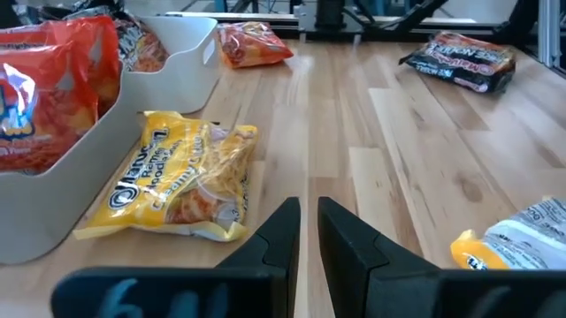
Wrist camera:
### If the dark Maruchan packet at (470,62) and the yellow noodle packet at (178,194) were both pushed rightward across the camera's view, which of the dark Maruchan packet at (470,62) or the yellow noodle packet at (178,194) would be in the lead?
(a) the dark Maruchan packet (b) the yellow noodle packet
(a) the dark Maruchan packet

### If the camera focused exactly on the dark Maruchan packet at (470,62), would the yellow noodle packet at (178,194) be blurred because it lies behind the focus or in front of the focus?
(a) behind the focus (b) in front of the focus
(b) in front of the focus

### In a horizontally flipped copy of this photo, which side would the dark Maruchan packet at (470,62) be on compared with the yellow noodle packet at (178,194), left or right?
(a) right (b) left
(b) left

